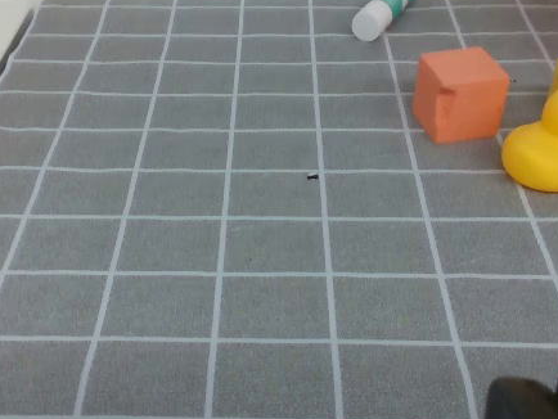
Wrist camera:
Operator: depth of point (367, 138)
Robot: Approximately 44.0 centimeters.
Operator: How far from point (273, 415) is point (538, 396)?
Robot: Just about 19.5 centimeters.
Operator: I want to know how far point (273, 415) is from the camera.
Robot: It's 28.8 centimeters away.
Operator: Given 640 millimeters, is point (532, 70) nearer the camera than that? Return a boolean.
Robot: true
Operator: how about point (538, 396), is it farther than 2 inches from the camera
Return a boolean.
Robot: true
